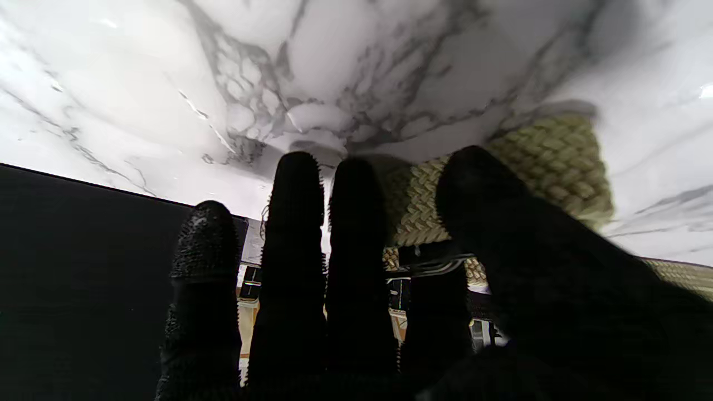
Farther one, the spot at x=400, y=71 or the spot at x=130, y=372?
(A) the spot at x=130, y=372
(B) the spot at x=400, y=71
A
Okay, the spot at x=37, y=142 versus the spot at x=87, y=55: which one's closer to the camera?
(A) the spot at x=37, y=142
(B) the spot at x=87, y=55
B
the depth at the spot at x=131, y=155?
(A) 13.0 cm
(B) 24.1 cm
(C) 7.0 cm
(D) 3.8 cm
A
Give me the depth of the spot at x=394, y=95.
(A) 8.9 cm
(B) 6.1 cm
A
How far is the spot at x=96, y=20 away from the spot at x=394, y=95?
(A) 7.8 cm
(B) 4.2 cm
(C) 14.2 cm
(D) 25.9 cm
A
